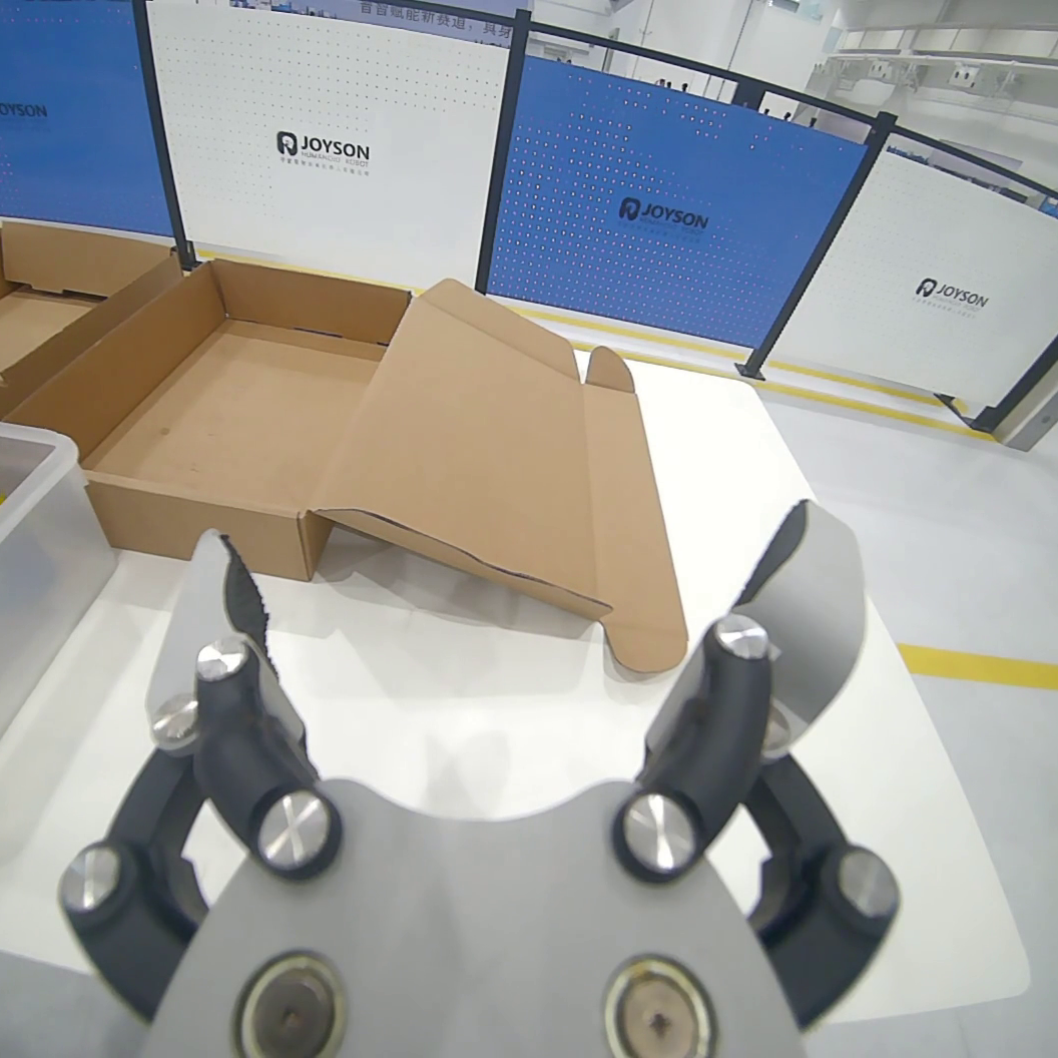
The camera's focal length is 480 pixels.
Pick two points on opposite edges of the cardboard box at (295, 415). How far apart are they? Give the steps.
Actual size: about 48.0 cm
Endpoints: (73, 363), (658, 502)
Size in pixels = sqrt((658 - 73)^2 + (502 - 363)^2) = 601 px
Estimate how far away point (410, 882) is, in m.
0.054
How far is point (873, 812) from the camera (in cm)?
27.0
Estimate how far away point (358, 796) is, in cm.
6.1
